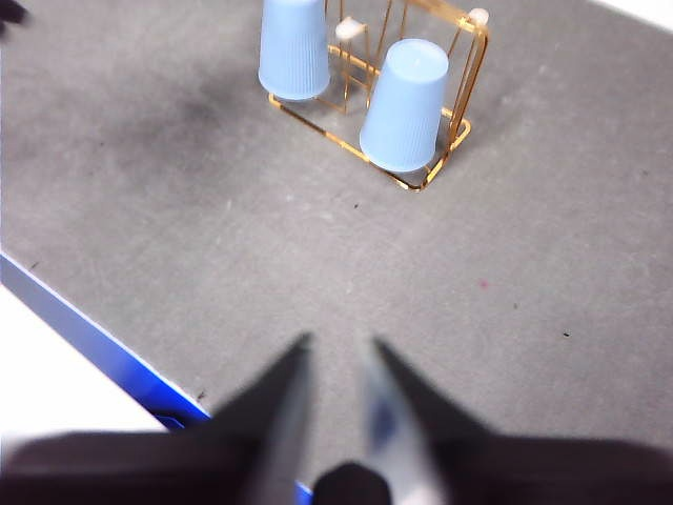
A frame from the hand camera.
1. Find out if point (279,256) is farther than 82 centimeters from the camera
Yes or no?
no
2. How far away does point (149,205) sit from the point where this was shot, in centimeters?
about 50.2 centimeters
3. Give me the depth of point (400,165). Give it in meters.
about 0.482 meters
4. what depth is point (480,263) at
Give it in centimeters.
about 49.2 centimeters
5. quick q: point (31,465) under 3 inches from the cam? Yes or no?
yes
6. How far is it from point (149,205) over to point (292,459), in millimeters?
about 461 millimeters
